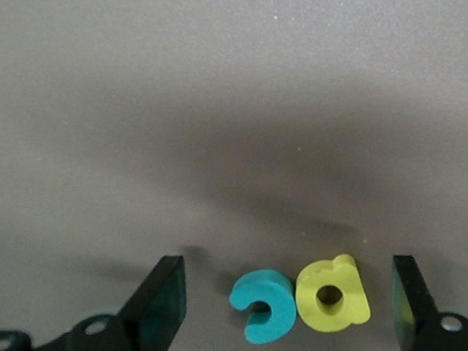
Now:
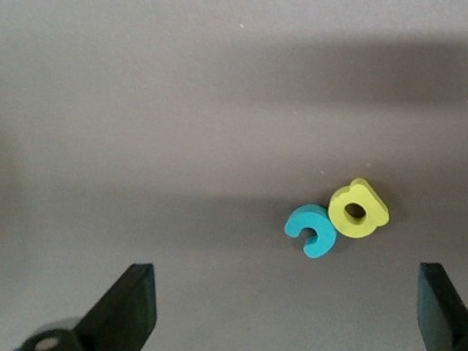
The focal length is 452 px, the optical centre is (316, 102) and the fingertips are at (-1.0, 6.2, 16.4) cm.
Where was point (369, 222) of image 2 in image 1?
[344, 316]
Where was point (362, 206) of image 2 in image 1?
[343, 292]
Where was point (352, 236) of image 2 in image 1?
[315, 328]
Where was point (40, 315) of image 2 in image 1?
out of view
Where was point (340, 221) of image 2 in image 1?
[308, 304]
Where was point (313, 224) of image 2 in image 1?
[270, 298]
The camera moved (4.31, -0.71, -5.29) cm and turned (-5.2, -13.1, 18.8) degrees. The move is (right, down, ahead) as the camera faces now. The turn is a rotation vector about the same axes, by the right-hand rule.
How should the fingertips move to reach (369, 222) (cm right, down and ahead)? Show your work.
Match in image 1: (344, 316)
Lens distortion: small
Corrected for the turn = (344, 316) rotated by (5.2, 13.1, -18.8) degrees = (510, 241)
Disparity in x = 510 − 369 = 141 px
Pixels from centre = 510 − 316 = 194 px
Depth = (focal length × move right − pixels from centre × move ahead) ÷ disparity = (452 × 4.31 − 194 × (-5.29)) ÷ 141 = (1948.12 − (-1026.26)) ÷ 141 = 2974.38 ÷ 141 = 21.1 cm
Right of the camera = (x − centre x) × depth ÷ focal length = (369 − 316) × 21.1 ÷ 452 = 2.5 cm
Down from the camera = (y − centre y) × depth ÷ focal length = (222 − 102) × 21.1 ÷ 452 = 5.6 cm
Offset = (right, down, depth) − fingertips = (2.5, 5.6, 21.1) − (-1.0, 6.2, 16.4) = (3.5, -0.6, 4.7) cm
Is that point where the fingertips would close? no
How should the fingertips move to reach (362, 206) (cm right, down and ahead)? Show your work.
Match in image 1: (343, 292)
Lens distortion: small
Corrected for the turn = (343, 292) rotated by (5.2, 13.1, -18.8) degrees = (501, 219)
Disparity in x = 501 − 362 = 139 px
Pixels from centre = 501 − 316 = 185 px
Depth = (focal length × move right − pixels from centre × move ahead) ÷ disparity = (452 × 4.31 − 185 × (-5.29)) ÷ 139 = (1948.12 − (-978.65)) ÷ 139 = 2926.77 ÷ 139 = 21.1 cm
Right of the camera = (x − centre x) × depth ÷ focal length = (362 − 316) × 21.1 ÷ 452 = 2.1 cm
Down from the camera = (y − centre y) × depth ÷ focal length = (206 − 102) × 21.1 ÷ 452 = 4.9 cm
Offset = (right, down, depth) − fingertips = (2.1, 4.9, 21.1) − (-1.0, 6.2, 16.4) = (3.1, -1.3, 4.7) cm
Is that point where the fingertips would close? no
